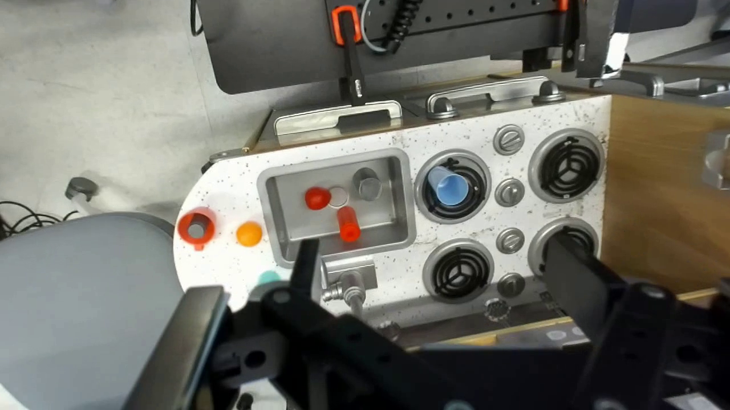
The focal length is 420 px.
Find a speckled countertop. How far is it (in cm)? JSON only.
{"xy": [227, 178], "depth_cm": 66.9}
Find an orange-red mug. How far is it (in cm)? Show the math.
Pixel: (186, 235)
Edge pixels: (185, 214), (211, 238)
Span in pixels = √((211 - 185)² + (238 - 214)²) = 35 px
Actual span ≈ 5.4 cm
Depth = focal length × actual span / span in pixels = 420 × 5.4 / 35 = 64.8 cm
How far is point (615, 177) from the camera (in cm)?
70.0
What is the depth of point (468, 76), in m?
1.191
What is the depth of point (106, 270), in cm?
79.2
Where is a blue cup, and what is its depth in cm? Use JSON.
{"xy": [447, 187], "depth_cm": 61.8}
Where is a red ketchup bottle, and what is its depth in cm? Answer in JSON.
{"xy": [348, 224], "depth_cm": 68.6}
